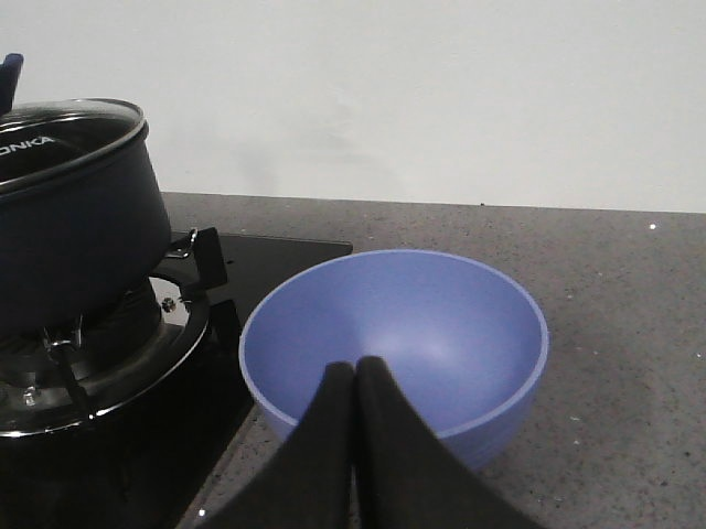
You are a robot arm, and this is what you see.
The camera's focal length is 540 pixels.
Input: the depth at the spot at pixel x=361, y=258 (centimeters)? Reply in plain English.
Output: From the lens, the spot at pixel x=361, y=258 is about 33.0 centimeters away.
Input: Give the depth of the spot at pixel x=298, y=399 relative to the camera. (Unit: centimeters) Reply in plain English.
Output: Measured from the camera, the spot at pixel x=298, y=399 is 30.2 centimeters away.
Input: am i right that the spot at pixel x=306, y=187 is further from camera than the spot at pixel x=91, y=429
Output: Yes
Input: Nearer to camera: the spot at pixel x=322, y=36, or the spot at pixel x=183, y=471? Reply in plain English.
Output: Weighing the spot at pixel x=322, y=36 against the spot at pixel x=183, y=471 for camera distance, the nearer is the spot at pixel x=183, y=471.
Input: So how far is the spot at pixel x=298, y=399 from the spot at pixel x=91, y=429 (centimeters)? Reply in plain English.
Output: The spot at pixel x=298, y=399 and the spot at pixel x=91, y=429 sit about 12.6 centimeters from each other.
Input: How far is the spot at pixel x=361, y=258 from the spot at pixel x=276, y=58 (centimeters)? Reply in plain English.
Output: In the real scene, the spot at pixel x=361, y=258 and the spot at pixel x=276, y=58 are separated by 28.9 centimeters, point to point.
